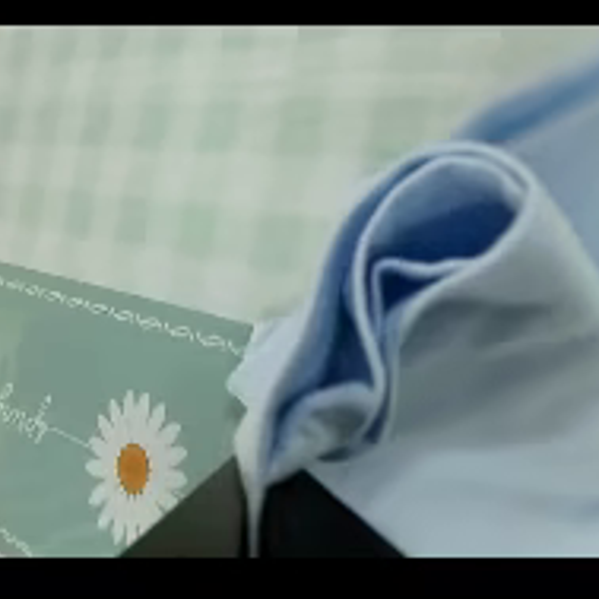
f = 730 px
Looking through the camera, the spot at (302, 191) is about 19 inches away.
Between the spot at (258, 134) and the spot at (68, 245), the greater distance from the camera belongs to the spot at (68, 245).
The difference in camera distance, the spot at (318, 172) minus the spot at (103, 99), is -6 inches.
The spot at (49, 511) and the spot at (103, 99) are 14 inches apart.
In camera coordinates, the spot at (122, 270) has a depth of 24 inches.
